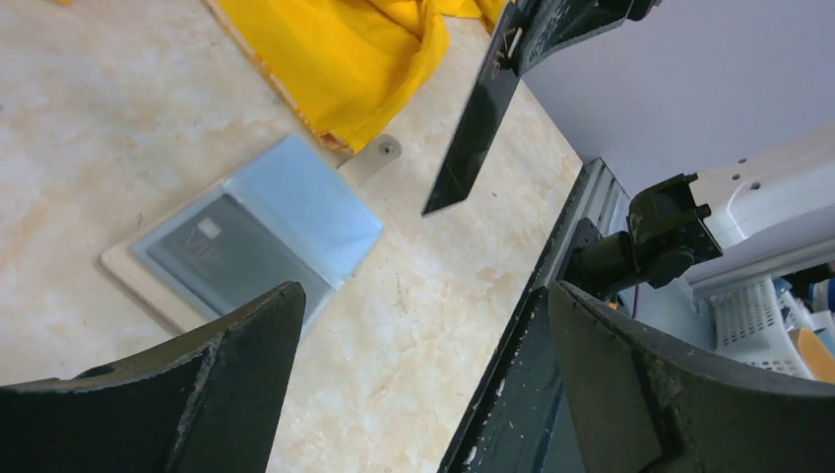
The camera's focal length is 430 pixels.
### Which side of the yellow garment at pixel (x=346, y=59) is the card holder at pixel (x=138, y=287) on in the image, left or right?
Left

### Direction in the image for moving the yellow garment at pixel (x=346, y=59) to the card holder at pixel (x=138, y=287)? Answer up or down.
Down

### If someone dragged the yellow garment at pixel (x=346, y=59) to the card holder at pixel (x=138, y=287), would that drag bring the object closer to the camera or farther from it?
Closer

